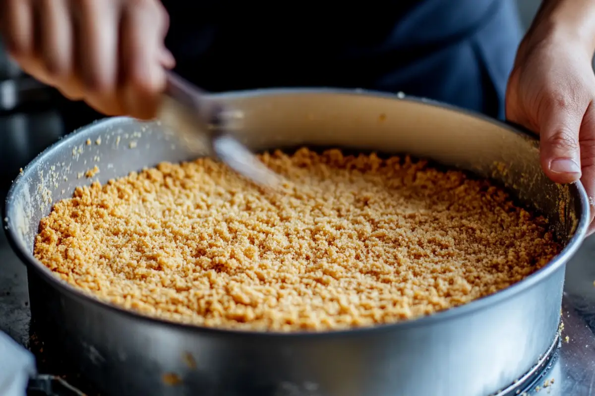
Length of the graham cracker crumb crust at (294, 241) (longest side)? Measure in metres. Answer in JSON.
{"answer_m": 0.230}
How far from the camera would you say the graham cracker crumb crust at (294, 241) is? Measure in metres. Answer in JSON.
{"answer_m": 0.440}
